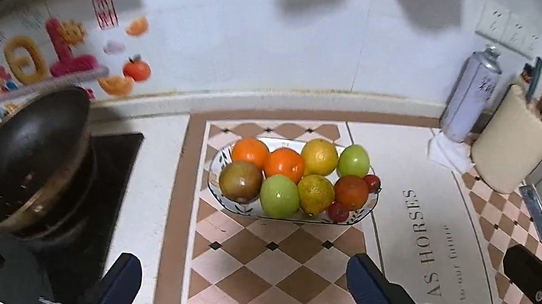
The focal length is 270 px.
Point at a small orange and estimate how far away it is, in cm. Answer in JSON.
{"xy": [286, 162], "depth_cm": 40.4}
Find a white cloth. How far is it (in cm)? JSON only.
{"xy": [449, 154], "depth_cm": 46.5}
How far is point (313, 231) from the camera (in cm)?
40.3
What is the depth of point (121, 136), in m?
0.54
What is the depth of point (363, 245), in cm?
38.3
